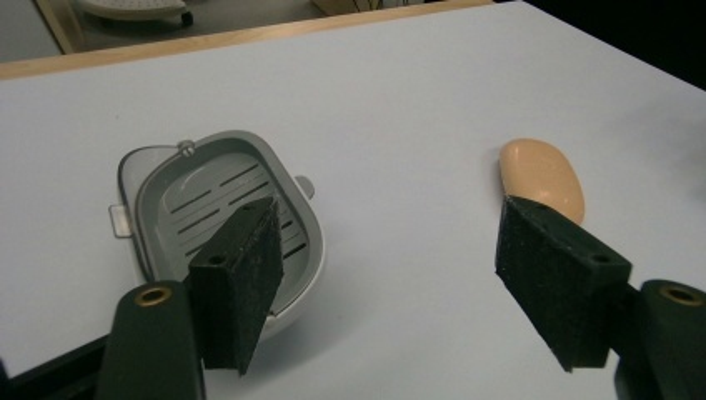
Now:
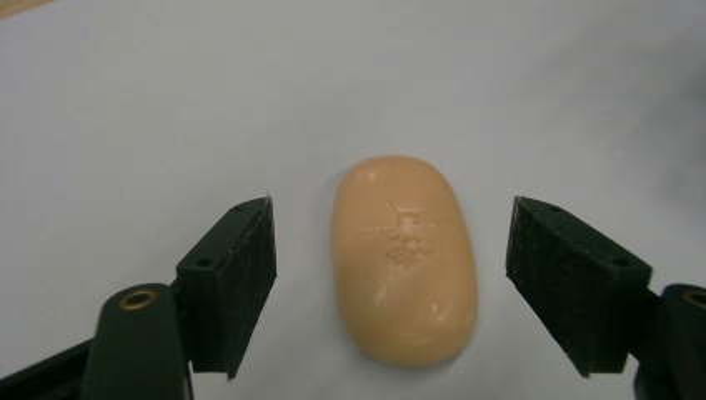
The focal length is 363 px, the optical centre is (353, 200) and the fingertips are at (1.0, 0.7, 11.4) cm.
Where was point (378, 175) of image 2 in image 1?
[522, 148]
